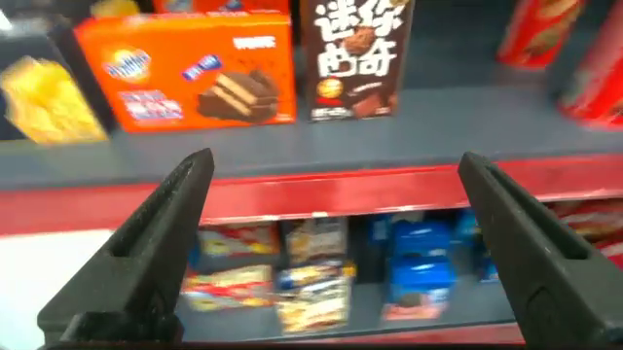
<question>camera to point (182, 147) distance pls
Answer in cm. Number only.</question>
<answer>32.6</answer>
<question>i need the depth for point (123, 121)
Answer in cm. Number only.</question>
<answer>33.9</answer>
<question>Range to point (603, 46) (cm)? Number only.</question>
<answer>30.2</answer>
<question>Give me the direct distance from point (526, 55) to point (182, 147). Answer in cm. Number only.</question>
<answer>44.6</answer>
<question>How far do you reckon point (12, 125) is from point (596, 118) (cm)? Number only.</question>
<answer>60.5</answer>
